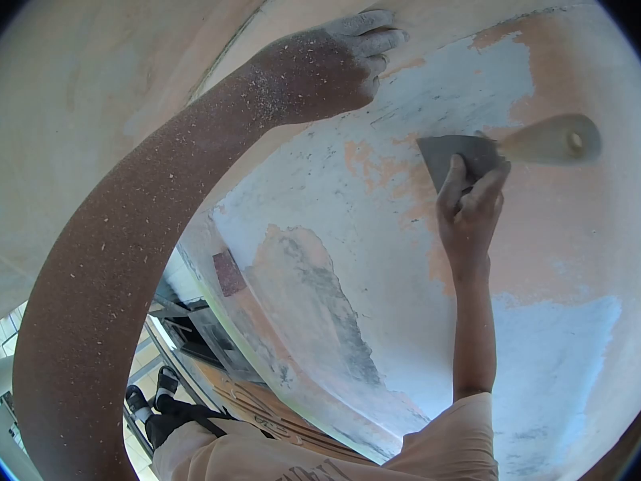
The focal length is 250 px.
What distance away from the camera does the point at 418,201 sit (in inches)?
11.16

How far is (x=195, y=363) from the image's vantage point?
228.8 centimetres

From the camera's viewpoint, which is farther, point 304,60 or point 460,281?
point 460,281

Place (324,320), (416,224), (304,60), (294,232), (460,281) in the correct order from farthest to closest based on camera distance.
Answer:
(324,320) → (294,232) → (416,224) → (460,281) → (304,60)

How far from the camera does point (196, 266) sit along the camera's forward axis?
0.49 metres

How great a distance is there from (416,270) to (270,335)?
0.41m

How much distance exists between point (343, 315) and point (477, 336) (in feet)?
0.82

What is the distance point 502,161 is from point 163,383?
4.489 feet

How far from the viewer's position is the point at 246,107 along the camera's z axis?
0.414 feet

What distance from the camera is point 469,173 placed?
0.19m

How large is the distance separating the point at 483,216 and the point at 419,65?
18.2 cm

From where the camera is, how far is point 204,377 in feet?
7.54

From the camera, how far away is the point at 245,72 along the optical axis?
0.409 feet

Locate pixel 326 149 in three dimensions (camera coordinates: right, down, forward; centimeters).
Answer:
(0.9, -12.3, 31.8)

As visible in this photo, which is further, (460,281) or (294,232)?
(294,232)

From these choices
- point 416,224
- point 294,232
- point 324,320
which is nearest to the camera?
point 416,224

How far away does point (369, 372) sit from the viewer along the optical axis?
1.530 ft

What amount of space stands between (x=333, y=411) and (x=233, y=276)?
0.45m

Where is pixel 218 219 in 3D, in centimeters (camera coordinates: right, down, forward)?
(-23.1, -5.0, 52.5)

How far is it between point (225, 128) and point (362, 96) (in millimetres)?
98

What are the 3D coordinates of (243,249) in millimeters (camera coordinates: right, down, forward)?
(-168, 19, 521)

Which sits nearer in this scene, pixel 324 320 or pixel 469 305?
pixel 469 305

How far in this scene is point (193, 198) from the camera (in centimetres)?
10.5
